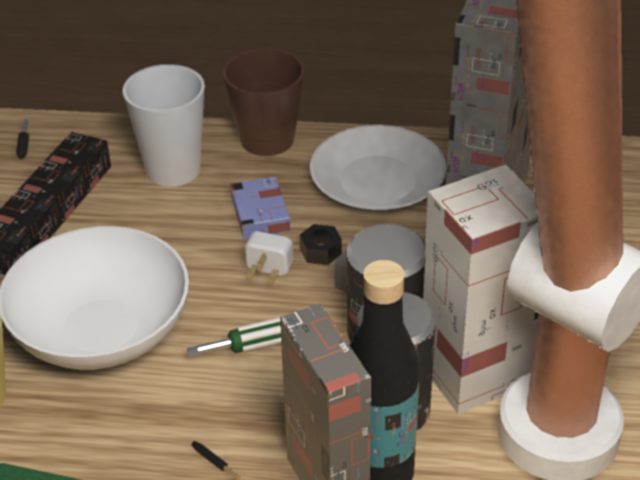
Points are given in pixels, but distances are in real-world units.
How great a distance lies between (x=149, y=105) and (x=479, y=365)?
50.0 centimetres

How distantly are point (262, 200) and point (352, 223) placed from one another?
98 millimetres

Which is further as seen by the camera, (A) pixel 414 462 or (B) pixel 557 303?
(A) pixel 414 462

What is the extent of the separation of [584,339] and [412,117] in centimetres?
187.3

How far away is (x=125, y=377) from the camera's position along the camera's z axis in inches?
47.47

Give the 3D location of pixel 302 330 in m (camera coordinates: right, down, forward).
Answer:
(-0.014, 0.070, 1.002)

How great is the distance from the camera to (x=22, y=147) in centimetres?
145.3

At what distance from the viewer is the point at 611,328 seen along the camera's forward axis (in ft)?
3.230

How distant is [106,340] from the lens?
123.6 cm

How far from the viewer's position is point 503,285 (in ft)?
3.543

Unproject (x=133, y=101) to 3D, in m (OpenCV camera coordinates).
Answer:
(-0.200, -0.148, 1.389)

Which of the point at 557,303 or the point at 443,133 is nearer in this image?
the point at 557,303

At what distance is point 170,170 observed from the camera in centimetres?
139.8

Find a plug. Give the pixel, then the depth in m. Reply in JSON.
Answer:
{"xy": [23, 141], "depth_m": 1.461}

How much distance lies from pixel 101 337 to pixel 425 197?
36.8 centimetres

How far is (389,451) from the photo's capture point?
3.473 feet

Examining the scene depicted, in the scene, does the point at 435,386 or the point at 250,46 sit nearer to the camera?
the point at 435,386

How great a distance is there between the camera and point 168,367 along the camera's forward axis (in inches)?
47.81
